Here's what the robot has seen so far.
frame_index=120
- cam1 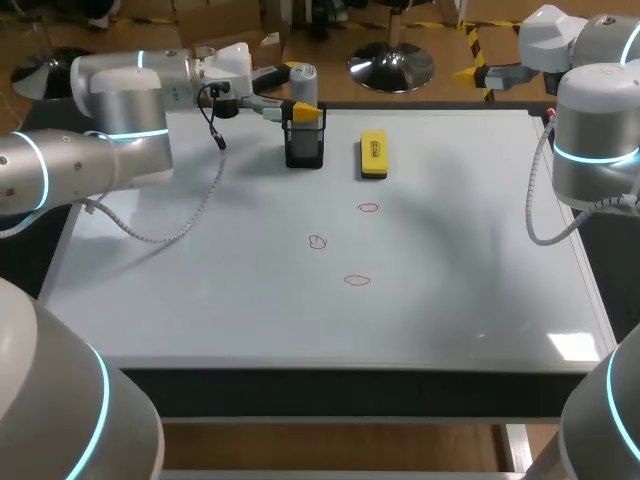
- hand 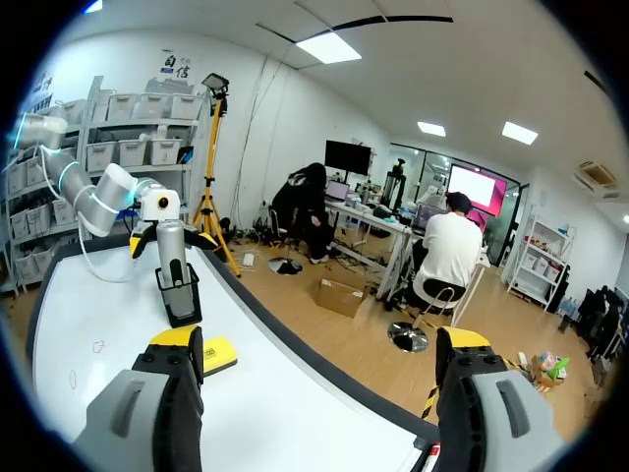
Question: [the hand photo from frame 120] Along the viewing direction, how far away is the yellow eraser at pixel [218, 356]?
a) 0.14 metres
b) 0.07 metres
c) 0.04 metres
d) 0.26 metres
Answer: d)

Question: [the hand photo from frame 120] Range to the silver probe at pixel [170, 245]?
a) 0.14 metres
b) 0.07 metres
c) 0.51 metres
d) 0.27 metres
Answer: d)

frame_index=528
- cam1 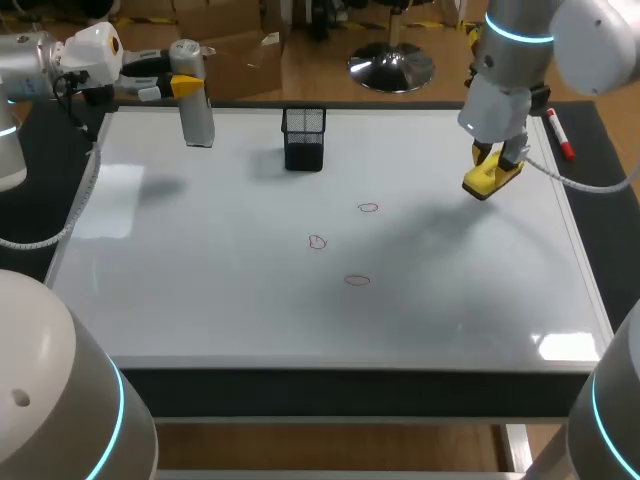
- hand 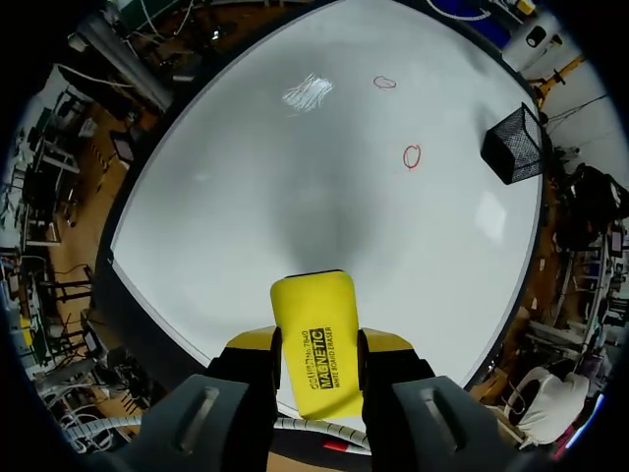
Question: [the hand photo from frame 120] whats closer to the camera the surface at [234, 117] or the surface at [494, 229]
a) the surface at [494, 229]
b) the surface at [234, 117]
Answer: b)

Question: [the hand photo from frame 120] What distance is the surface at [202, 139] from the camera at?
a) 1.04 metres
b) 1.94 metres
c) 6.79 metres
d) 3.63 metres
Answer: b)

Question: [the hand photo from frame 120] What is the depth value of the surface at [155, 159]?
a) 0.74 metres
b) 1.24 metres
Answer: b)

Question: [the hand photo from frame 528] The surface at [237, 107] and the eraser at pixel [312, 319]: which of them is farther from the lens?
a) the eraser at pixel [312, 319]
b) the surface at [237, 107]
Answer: b)

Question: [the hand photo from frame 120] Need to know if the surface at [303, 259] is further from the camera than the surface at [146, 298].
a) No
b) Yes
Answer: b)

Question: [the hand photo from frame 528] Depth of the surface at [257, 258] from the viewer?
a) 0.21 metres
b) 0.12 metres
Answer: a)

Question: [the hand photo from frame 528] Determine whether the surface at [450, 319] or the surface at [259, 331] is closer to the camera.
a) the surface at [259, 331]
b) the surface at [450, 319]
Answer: a)

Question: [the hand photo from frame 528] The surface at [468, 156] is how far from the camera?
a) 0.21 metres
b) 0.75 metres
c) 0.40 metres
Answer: a)

